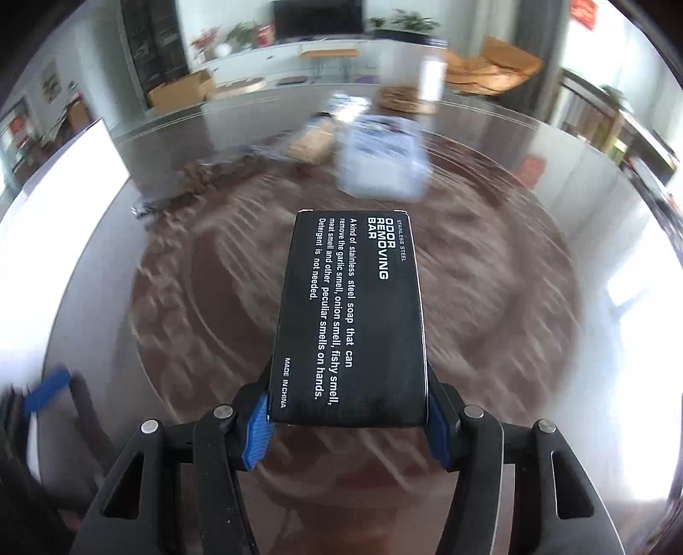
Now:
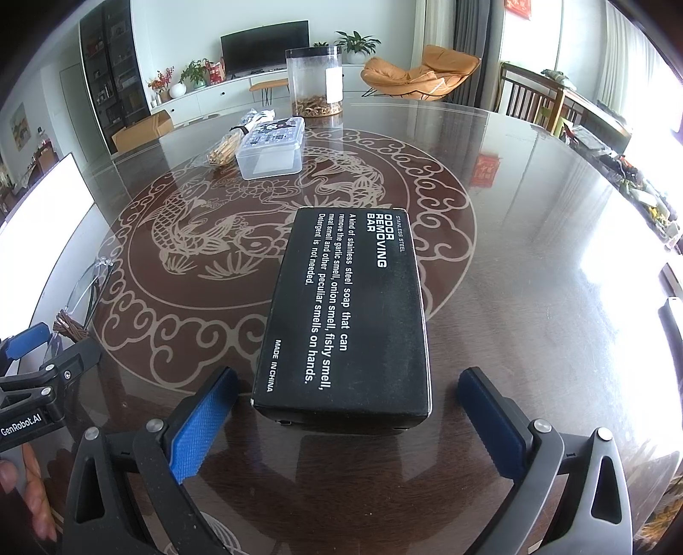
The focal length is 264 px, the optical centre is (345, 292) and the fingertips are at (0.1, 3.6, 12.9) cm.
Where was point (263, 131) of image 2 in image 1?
[372, 133]
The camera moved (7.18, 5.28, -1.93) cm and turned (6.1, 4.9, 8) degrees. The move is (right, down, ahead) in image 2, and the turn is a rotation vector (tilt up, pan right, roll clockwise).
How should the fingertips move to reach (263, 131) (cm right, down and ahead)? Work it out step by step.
In image 1: (372, 133)
Lens distortion: too large to triangulate
Estimated depth ≈ 23.4 cm
Right of the camera ≈ -8.8 cm
Down from the camera ≈ -17.2 cm
From the fingertips = (right, down, depth) - fingertips = (-8.8, -17.2, 23.4) - (0.1, 3.6, 12.9) = (-8.9, -20.8, 10.5) cm
Would the fingertips close on that exact spot? no
